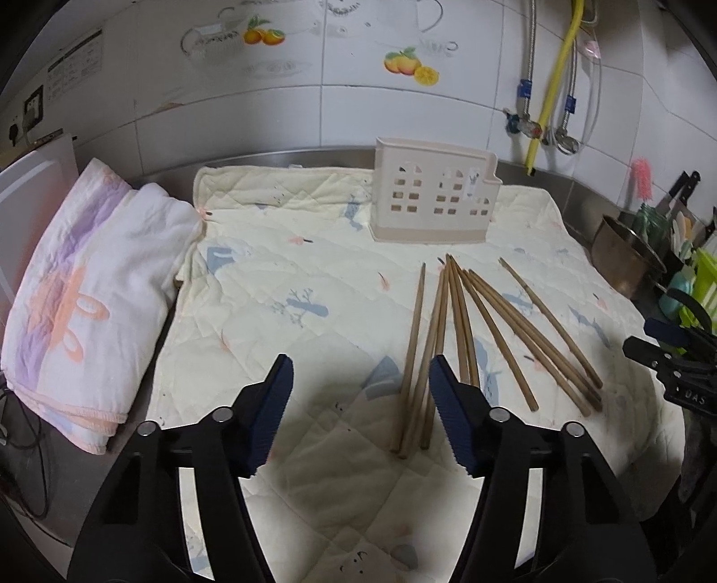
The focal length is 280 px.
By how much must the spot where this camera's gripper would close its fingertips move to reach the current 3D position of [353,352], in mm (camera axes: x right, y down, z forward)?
(-6, 22, 116)

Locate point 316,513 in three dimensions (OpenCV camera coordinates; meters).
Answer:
(-0.029, 0.147, 0.136)

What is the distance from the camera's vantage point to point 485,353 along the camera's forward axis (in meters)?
0.249

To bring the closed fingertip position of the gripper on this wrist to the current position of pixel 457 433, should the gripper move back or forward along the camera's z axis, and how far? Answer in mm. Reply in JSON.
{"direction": "back", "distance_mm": 53}

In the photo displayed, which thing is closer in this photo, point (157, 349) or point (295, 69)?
point (157, 349)

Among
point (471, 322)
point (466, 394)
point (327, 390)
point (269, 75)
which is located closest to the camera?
point (466, 394)

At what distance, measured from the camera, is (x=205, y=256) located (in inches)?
12.80

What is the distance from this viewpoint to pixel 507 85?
1.243 feet

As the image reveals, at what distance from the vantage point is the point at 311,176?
1.307ft

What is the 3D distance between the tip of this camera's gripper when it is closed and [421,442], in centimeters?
10.5

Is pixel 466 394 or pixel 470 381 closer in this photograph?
pixel 466 394

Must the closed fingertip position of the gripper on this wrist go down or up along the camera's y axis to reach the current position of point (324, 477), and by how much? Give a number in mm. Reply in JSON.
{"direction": "down", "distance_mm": 95}

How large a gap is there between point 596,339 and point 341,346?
32.6 cm

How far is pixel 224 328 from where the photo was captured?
9.97 inches

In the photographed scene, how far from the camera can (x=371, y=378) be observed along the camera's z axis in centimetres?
22.6

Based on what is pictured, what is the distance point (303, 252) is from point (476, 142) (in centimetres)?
40.4

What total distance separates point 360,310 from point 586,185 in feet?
2.281

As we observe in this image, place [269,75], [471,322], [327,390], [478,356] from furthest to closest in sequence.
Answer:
1. [269,75]
2. [471,322]
3. [478,356]
4. [327,390]

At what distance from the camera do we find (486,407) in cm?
7.8

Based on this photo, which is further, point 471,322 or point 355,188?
point 355,188

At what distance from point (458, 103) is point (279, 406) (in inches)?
21.19

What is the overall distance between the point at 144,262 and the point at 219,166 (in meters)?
0.211

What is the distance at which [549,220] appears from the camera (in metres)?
0.527

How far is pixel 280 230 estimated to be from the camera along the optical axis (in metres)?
0.397

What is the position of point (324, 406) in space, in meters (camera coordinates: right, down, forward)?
(-0.029, 0.092, 0.202)

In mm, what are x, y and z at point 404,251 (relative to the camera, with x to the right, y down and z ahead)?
(61, -54, 382)

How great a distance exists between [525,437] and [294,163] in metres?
0.444
